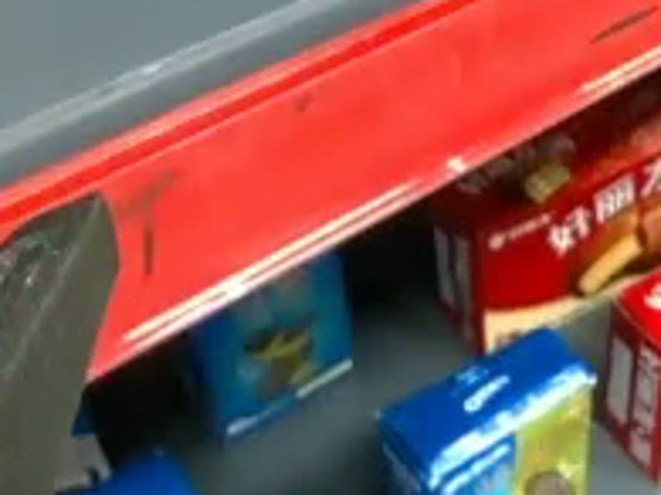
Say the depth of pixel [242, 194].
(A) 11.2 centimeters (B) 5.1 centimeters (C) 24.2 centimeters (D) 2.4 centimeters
C
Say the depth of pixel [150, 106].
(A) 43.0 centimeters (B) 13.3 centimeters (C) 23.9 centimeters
C
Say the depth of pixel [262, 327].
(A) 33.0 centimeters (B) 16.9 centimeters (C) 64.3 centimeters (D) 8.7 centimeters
C
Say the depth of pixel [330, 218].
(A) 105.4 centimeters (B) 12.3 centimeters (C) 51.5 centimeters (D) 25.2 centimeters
D
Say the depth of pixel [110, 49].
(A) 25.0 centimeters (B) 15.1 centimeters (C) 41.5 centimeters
A
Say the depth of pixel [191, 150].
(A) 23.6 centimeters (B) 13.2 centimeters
A
